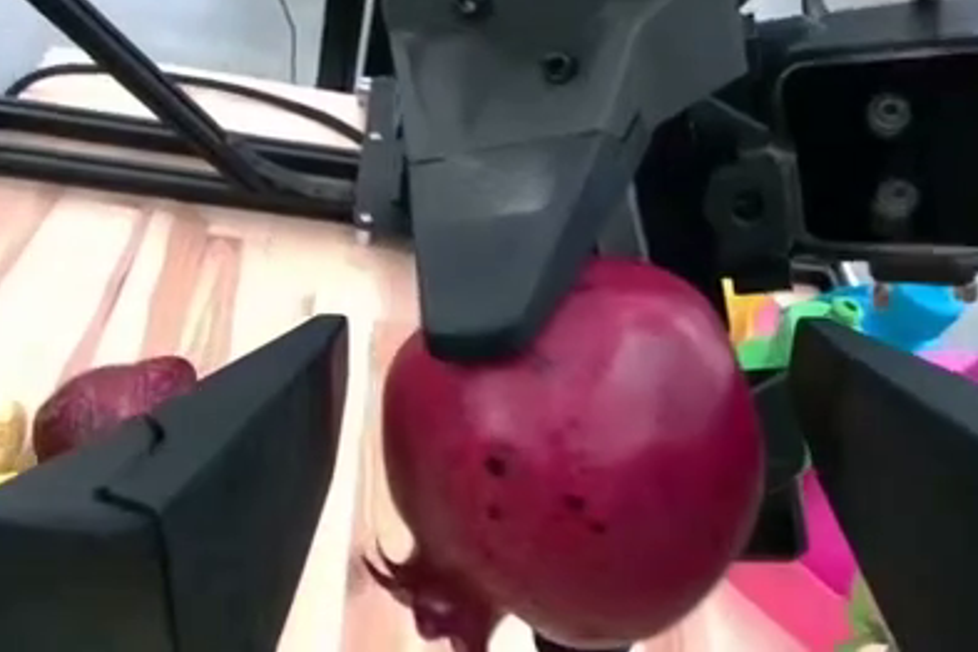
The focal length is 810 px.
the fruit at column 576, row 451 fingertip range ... 0.7 in
